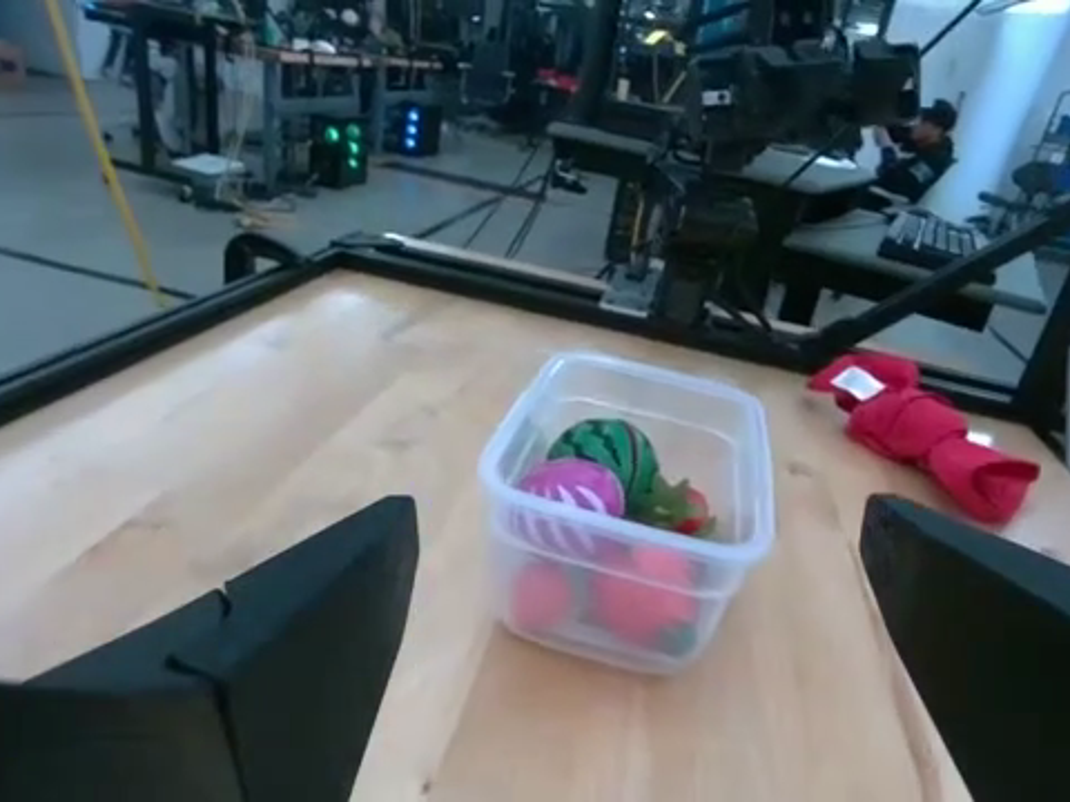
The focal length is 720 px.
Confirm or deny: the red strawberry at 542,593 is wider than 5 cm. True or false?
false
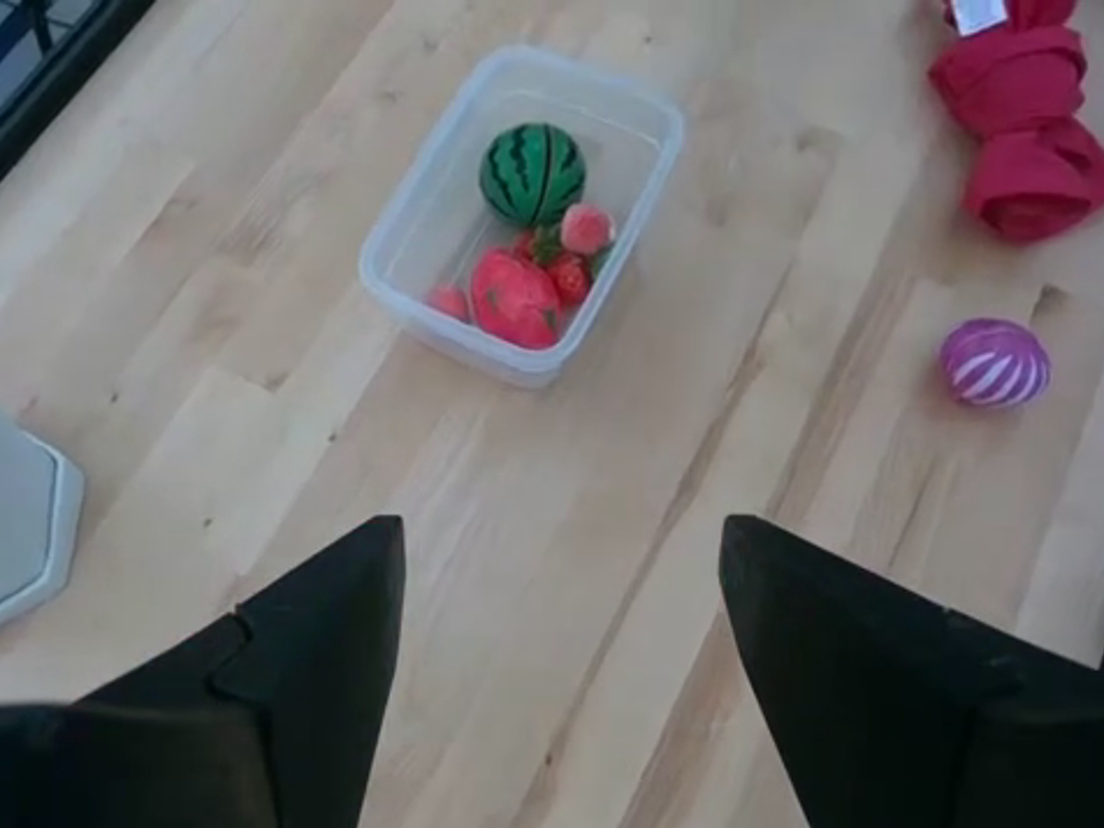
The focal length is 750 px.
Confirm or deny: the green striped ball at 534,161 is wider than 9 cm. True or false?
false
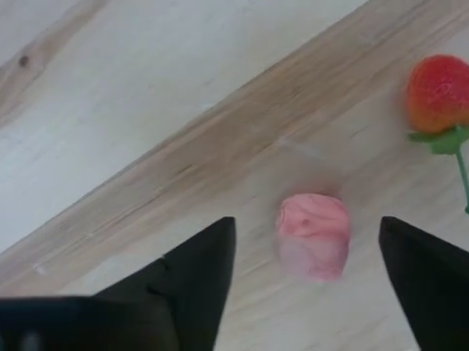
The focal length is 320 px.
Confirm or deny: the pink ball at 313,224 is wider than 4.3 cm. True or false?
false
